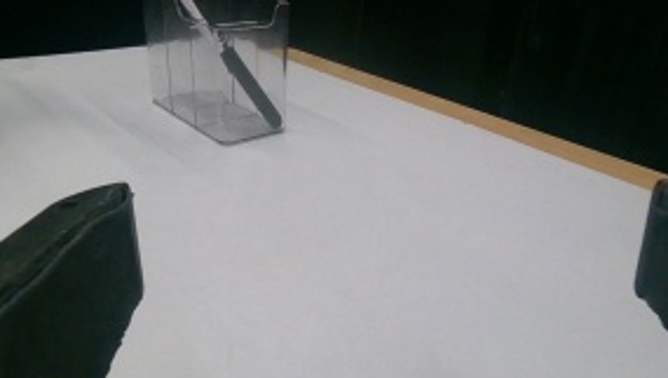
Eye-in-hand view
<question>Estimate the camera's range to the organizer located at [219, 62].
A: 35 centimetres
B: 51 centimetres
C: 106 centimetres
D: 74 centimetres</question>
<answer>A</answer>
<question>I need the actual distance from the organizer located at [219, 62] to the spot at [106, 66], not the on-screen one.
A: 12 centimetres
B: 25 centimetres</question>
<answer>B</answer>
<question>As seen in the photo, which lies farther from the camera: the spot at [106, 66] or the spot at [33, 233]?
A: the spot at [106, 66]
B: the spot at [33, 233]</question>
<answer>A</answer>
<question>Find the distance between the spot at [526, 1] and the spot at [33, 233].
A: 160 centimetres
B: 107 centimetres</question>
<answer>A</answer>
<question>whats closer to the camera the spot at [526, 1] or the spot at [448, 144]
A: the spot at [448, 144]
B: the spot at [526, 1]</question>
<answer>A</answer>
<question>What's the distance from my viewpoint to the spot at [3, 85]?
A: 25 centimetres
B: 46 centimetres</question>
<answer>B</answer>
